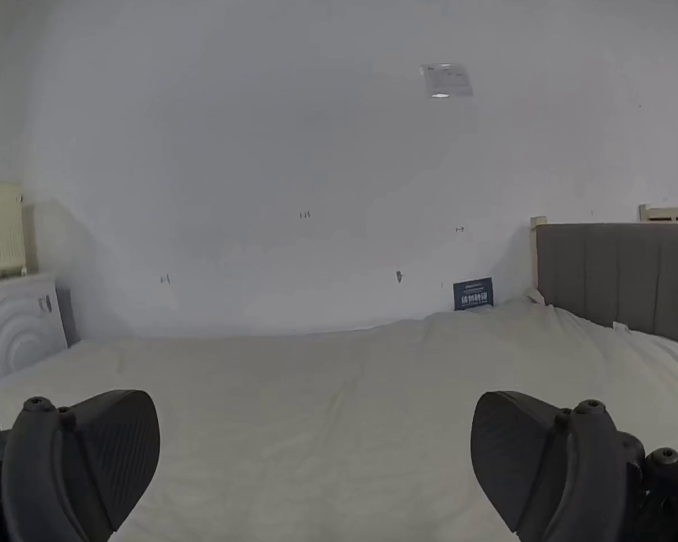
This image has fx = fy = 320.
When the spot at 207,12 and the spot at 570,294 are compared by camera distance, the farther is the spot at 207,12.
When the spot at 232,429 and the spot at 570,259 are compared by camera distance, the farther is the spot at 570,259.
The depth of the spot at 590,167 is 118.8 centimetres.
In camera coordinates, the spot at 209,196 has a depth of 121.2 centimetres.
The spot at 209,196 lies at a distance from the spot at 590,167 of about 174.6 centimetres.
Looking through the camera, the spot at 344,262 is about 124.0 centimetres away.
